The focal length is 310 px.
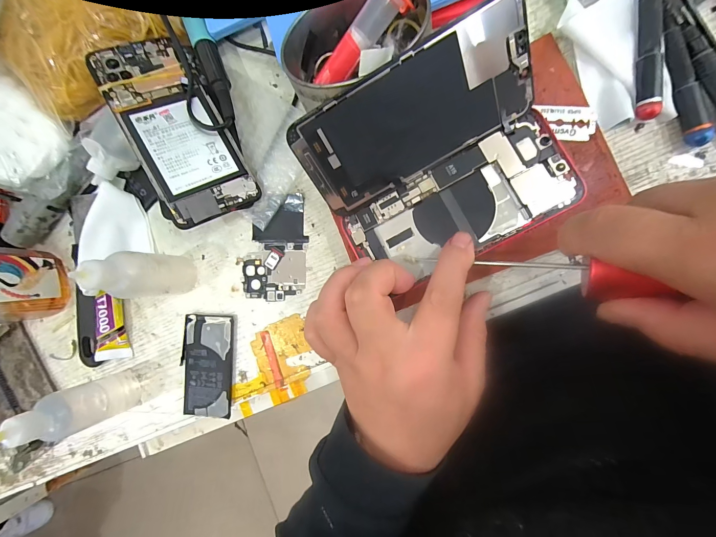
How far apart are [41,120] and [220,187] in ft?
0.55

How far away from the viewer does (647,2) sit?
214mm

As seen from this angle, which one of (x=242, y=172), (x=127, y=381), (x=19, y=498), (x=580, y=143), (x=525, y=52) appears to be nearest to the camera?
(x=525, y=52)

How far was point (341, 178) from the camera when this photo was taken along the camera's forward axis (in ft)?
0.66

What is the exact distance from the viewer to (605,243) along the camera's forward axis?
0.13m

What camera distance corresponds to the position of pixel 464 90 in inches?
7.23

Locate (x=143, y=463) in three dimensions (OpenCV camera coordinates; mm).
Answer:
(-842, 763, 1228)

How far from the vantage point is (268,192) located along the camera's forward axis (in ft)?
0.87

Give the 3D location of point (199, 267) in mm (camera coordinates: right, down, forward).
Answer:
(-143, -1, 283)

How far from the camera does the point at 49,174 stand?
269mm

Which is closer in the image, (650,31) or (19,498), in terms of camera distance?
(650,31)

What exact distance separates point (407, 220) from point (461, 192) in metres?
0.04

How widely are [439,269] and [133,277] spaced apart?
0.689 feet

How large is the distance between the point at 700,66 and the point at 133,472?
1.78 metres

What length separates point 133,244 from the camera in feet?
0.94

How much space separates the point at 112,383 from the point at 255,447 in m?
0.98

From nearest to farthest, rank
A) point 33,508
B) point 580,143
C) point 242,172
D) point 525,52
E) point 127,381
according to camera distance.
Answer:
point 525,52, point 580,143, point 242,172, point 127,381, point 33,508

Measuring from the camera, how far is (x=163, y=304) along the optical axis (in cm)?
28.8

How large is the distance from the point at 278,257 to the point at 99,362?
202 millimetres

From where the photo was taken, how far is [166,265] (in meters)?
0.25

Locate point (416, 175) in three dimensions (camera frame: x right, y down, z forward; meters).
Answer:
(0.039, -0.062, 0.210)

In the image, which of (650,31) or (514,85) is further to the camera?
(650,31)
